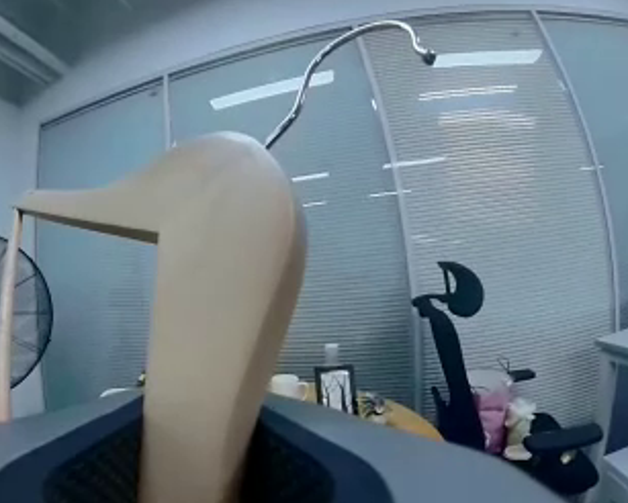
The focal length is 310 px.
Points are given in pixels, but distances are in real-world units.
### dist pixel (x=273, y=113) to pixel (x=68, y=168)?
1.28m.

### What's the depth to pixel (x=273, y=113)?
1.40m.

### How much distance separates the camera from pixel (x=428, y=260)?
1.35m.

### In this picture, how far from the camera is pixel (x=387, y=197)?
1.37m.

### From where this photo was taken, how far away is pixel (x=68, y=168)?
1.41m.

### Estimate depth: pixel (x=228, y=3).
1.42m.

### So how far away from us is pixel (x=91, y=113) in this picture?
1.43m.

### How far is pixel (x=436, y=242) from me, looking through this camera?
1.35m.

